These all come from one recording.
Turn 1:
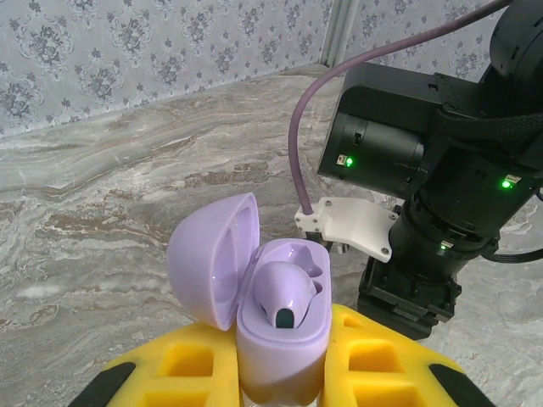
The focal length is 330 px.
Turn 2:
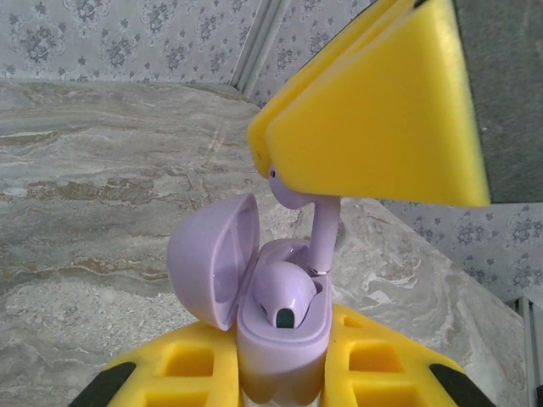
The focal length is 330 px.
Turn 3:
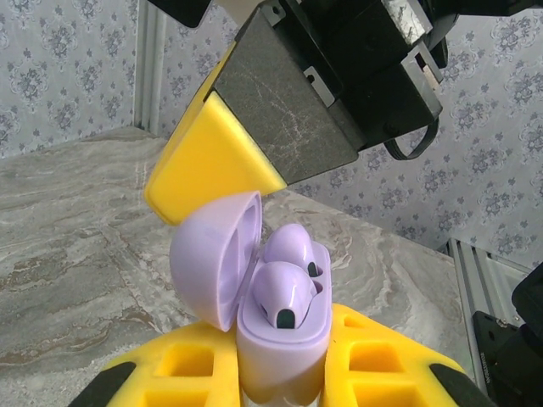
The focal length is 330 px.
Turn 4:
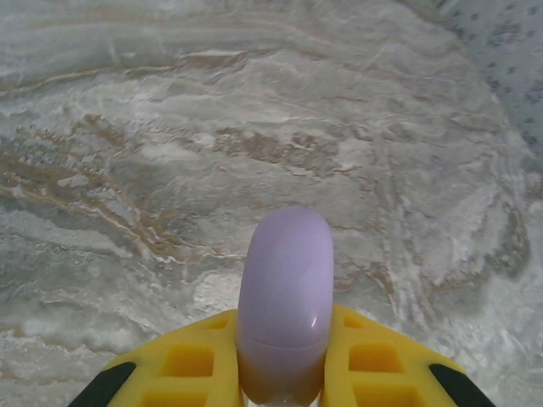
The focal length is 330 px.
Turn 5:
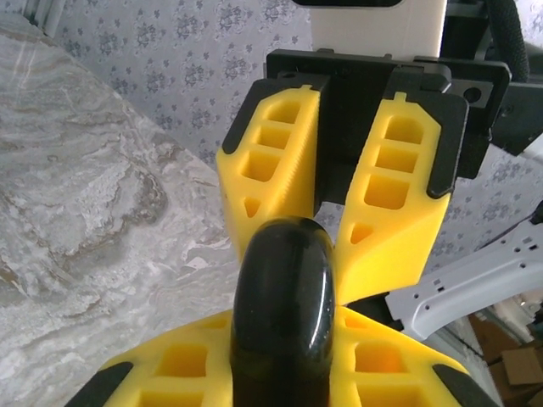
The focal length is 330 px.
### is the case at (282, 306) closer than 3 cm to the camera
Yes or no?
No.

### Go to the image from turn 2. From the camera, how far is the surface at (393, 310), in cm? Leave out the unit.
40.7

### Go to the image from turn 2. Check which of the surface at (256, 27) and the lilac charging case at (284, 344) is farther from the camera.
surface at (256, 27)

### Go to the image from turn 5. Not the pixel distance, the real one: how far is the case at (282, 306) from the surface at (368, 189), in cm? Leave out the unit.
5.0

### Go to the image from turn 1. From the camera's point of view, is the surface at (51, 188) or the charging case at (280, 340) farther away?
surface at (51, 188)

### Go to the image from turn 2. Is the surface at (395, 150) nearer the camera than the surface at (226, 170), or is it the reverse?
surface at (395, 150)

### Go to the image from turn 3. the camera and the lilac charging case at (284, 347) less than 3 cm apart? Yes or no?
No.

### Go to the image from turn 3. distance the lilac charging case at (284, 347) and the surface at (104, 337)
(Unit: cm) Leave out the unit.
30.8

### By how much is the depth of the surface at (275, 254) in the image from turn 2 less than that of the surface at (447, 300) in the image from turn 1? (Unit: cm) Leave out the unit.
14.8

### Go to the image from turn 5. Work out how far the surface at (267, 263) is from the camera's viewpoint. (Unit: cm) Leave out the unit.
6.5

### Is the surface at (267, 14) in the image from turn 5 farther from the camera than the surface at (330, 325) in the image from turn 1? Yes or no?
Yes.

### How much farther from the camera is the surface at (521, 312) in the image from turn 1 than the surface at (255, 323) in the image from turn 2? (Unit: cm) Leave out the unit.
29.2

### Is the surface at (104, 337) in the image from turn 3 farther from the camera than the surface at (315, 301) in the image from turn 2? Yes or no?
Yes.

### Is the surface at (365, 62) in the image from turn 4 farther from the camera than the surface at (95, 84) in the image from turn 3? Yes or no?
No.

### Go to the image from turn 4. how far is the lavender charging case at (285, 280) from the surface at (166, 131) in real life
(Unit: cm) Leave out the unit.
20.7

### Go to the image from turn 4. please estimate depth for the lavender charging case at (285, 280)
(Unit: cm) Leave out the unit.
6.7

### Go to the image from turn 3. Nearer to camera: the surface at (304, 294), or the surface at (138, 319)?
surface at (304, 294)

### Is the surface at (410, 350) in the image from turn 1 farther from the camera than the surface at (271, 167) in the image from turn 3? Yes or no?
No.

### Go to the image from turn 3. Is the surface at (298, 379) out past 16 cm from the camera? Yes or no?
No.

